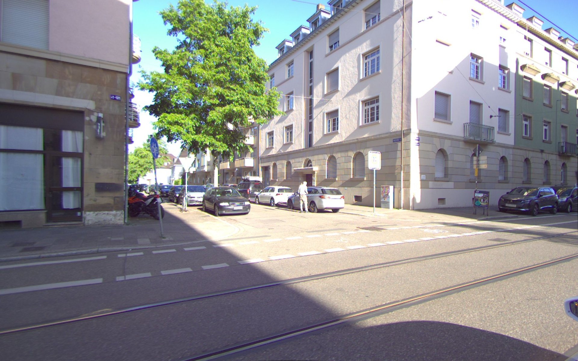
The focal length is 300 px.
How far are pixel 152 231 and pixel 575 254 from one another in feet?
35.0

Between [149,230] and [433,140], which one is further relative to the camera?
[433,140]

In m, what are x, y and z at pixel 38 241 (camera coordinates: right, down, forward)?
(-6.15, 1.38, 7.20)

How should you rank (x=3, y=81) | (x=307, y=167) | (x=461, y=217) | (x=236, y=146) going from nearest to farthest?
(x=3, y=81), (x=461, y=217), (x=236, y=146), (x=307, y=167)

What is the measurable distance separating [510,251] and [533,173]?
25.7 meters

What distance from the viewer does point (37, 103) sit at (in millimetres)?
9069

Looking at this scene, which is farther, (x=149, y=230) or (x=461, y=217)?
(x=461, y=217)

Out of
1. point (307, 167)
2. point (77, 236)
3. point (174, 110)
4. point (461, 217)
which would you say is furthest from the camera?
point (307, 167)

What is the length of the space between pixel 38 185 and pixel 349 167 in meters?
18.0

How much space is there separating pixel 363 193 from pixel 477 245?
44.7 feet

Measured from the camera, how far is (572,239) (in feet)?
27.4

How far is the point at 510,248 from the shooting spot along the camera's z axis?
23.0 ft

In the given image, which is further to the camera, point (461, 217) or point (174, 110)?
point (174, 110)

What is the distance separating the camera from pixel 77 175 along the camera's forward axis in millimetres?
9767

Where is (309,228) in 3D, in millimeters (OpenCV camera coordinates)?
(606, 1478, 9927)

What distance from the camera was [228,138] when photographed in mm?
19101

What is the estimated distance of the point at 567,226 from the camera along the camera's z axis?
10753 mm

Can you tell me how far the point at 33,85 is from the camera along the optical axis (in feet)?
29.8

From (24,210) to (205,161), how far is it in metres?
48.4

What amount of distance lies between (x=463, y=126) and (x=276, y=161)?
1817cm

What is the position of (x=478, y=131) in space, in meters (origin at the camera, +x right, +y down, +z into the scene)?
(13.79, -3.63, 21.77)

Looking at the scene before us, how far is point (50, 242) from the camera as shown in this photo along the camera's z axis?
7.26 metres

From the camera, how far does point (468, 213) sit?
50.0 feet
